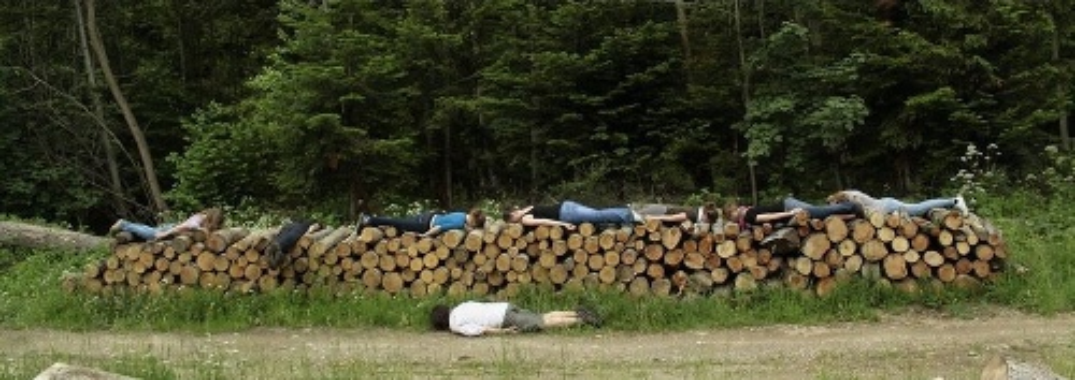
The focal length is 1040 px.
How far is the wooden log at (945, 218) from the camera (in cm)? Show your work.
Edges: (929, 212), (962, 224)
True span ≈ 35.2 cm
Apparent span = sqrt((962 - 929)^2 + (224 - 212)^2) = 35 px
Depth = focal length * true span / apparent span = 1040 * 35.2 / 35 = 1045.9 cm
